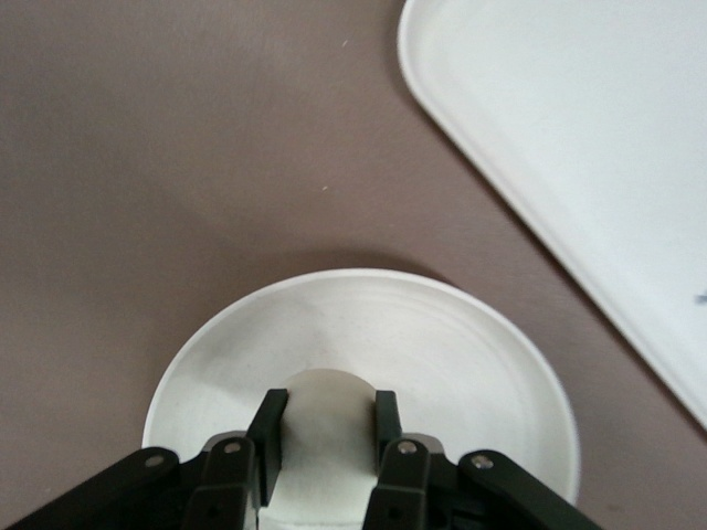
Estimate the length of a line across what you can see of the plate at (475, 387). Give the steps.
True size ≈ 17.2 cm
Edges: (177, 354), (565, 394)
Apparent size = √((565 - 177)² + (394 - 354)²) = 390 px
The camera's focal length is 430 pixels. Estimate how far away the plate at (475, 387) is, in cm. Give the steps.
Distance = focal length × true size / apparent size = 430 × 17.2 / 390 = 19.0 cm
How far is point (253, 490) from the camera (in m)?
0.099
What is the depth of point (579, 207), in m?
0.189
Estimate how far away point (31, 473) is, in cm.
22.3
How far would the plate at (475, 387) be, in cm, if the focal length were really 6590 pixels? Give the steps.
Distance = focal length × true size / apparent size = 6590 × 17.2 / 390 = 290.6 cm
